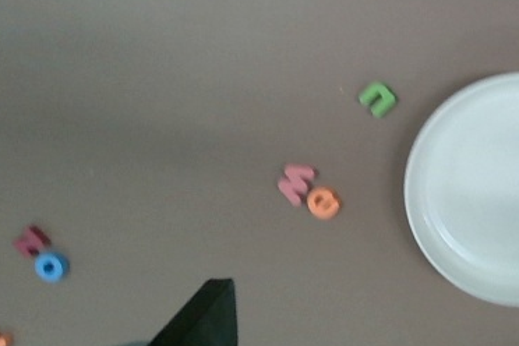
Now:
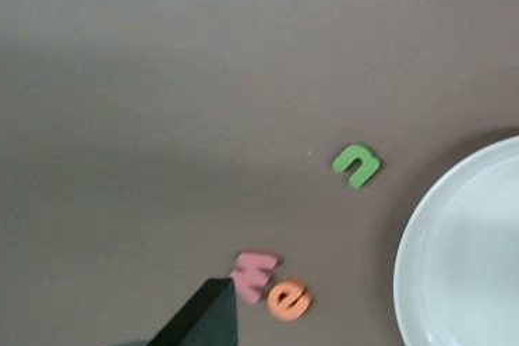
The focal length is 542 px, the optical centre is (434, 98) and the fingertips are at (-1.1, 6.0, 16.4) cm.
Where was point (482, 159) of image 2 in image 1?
[472, 97]
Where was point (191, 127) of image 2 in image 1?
[250, 69]
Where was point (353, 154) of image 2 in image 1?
[375, 90]
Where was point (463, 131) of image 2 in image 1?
[459, 75]
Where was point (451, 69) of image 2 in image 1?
[450, 26]
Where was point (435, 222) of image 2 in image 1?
[437, 143]
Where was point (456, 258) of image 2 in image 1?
[452, 172]
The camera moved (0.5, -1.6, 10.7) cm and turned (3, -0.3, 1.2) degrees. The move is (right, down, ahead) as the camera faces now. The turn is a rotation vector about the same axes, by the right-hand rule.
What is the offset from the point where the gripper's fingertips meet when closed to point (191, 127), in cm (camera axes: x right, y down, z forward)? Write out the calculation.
In image 1: (250, 69)
Lens distortion: small
Corrected for the turn = (250, 69) rotated by (-3, 0.3, -1.2) degrees = (253, 101)
Disparity in x = 253 - 191 = 62 px
Pixels from centre = 253 - 434 = -181 px
Depth = (focal length * move right - pixels from centre * move ahead) / disparity = (542 * 0.5 - (-181) * 10.7) / 62 = (271 - (-1936.7)) / 62 = 2207.7 / 62 = 35.6 cm
Right of the camera = (x - centre x) * depth / focal length = (191 - 434) * 35.6 / 542 = -16.0 cm
Down from the camera = (y - centre y) * depth / focal length = (127 - 98) * 35.6 / 542 = 1.9 cm
From the fingertips = (right, down, depth) - fingertips = (-16.0, 1.9, 35.6) - (-1.1, 6.0, 16.4) = (-14.9, -4.1, 19.2) cm
If I closed now, would that point be between the fingertips? no
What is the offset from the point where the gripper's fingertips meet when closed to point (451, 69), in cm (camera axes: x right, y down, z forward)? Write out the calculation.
In image 1: (450, 26)
Lens distortion: small, but the shift is too small to rely on once the turn is undone
Depth by eye ≈ 34.1 cm
Right of the camera = (x - centre x) * depth / focal length = (451 - 434) * 34.1 / 542 = 1.1 cm
Down from the camera = (y - centre y) * depth / focal length = (69 - 98) * 34.1 / 542 = -1.8 cm
From the fingertips = (right, down, depth) - fingertips = (1.1, -1.8, 34.1) - (-1.1, 6.0, 16.4) = (2.2, -7.8, 17.7) cm
If I closed now, would that point be between the fingertips? no
